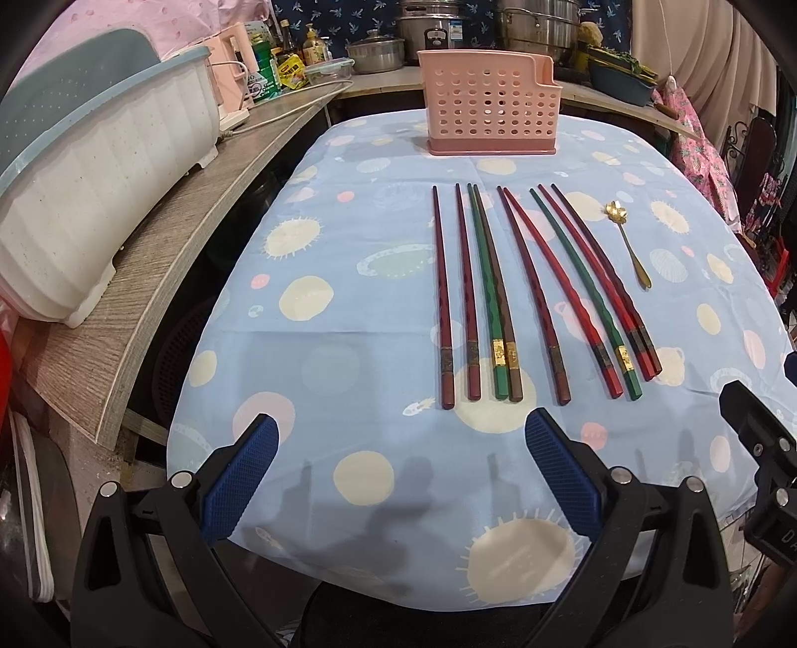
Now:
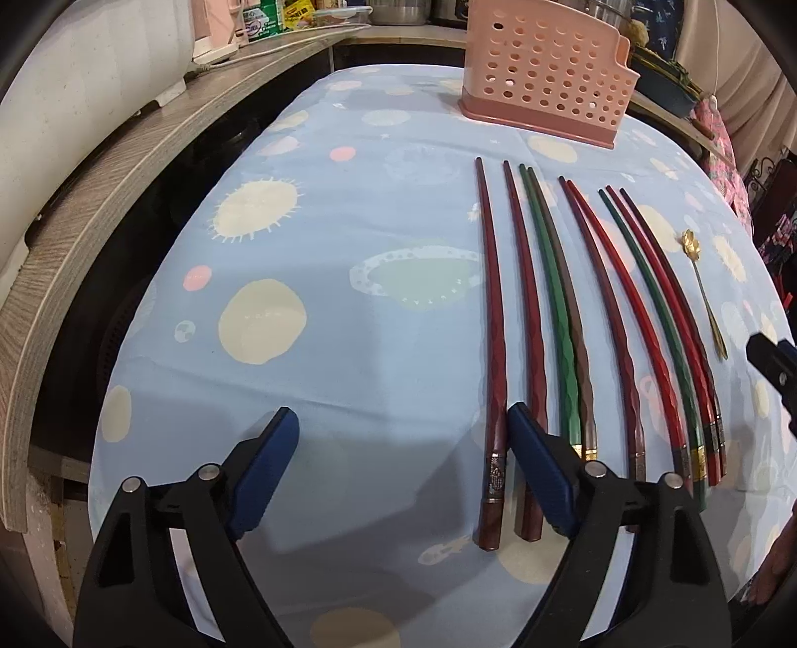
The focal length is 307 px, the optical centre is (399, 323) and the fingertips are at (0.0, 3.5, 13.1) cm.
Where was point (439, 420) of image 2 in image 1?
[409, 332]
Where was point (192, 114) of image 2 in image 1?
[237, 176]
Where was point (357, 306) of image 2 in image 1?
[363, 282]
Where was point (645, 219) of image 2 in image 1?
[569, 202]
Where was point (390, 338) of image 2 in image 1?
[381, 295]
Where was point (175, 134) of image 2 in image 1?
[231, 190]
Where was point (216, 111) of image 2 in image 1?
[253, 172]
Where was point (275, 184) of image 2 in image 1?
[303, 221]
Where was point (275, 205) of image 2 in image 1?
[305, 234]
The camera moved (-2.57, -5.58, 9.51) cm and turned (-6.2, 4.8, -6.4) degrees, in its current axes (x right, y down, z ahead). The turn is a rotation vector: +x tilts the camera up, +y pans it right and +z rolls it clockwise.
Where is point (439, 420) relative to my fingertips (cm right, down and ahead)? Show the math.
Same point in image 1: (409, 332)
Lens distortion: small
Without the rotation = (409, 332) rotated by (6.2, -4.8, 6.4) degrees = (384, 298)
Shift in y = 298 - 420 = -122 px
Pixels from centre = 298 - 323 = -25 px
Depth = (focal length * move down - pixels from centre * move ahead) / shift = (307 * (-5.58) - (-25) * 9.51) / (-122) = (-1713.06 - (-237.75)) / (-122) = -1475.31 / (-122) = 12.1 cm
Right of the camera ~ 1.6 cm
Down from the camera ~ 4.0 cm
From the fingertips = (right, down, depth) - fingertips = (1.6, 4.0, 12.1) - (0.0, 3.5, 13.1) = (1.6, 0.5, -1.0) cm
Is that point where the fingertips would close? yes
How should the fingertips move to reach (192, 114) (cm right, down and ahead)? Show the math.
Same point in image 1: (237, 176)
Lens distortion: too large to triangulate
Estimated depth ~ 15.0 cm
Right of the camera ~ -15.7 cm
Down from the camera ~ -15.7 cm
From the fingertips = (right, down, depth) - fingertips = (-15.7, -15.7, 15.0) - (0.0, 3.5, 13.1) = (-15.7, -19.2, 1.9) cm
Is that point where the fingertips would close? no
